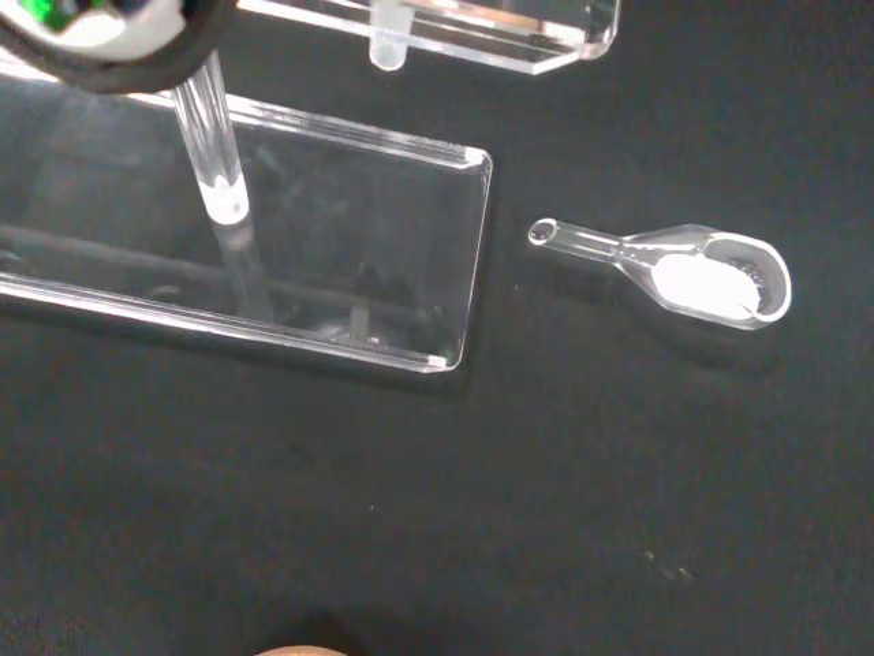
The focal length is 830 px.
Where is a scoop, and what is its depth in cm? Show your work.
Position in the image: (708, 274)
Endpoints: (530, 229), (791, 294)
Apparent span = sqrt((791 - 530)^2 + (294 - 229)^2) = 269 px
True span: about 10.6 cm
Depth = focal length * true span / apparent span = 830 * 10.6 / 269 = 32.7 cm
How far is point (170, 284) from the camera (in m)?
0.314
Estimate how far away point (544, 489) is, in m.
0.310
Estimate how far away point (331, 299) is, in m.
0.321
